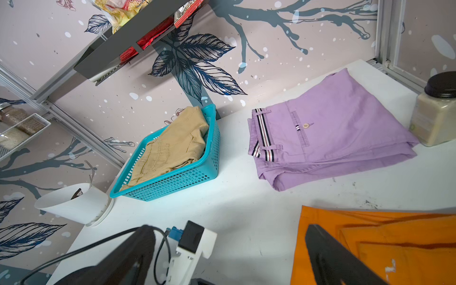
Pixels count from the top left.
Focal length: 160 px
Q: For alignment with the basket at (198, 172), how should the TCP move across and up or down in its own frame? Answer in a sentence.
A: The gripper should go 8 centimeters left and 17 centimeters down.
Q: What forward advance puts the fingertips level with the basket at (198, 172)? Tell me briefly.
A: 28 centimeters more.
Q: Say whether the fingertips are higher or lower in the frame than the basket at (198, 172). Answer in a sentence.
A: In the frame, the fingertips appear lower than the basket at (198, 172).
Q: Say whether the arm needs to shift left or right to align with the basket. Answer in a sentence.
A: That's left.
